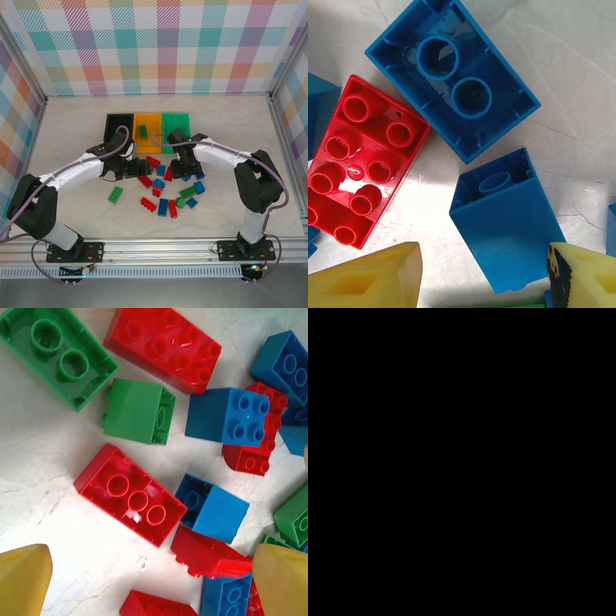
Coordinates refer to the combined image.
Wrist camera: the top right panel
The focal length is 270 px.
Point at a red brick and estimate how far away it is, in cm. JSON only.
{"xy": [360, 168], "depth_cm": 9.8}
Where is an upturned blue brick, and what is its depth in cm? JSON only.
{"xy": [453, 71], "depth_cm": 8.2}
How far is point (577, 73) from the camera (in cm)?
10.3
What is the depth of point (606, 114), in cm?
10.7
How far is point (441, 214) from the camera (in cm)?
12.6
